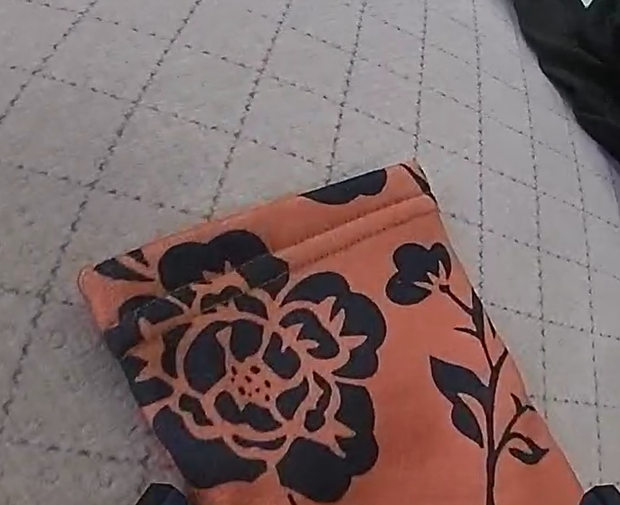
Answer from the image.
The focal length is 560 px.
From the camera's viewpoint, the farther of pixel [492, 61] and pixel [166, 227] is pixel [492, 61].
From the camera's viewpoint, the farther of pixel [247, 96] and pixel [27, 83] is pixel [247, 96].
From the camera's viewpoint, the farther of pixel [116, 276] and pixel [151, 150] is pixel [151, 150].
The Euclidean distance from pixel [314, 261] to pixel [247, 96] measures 0.077 m.
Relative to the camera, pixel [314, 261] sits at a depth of 0.160 m.
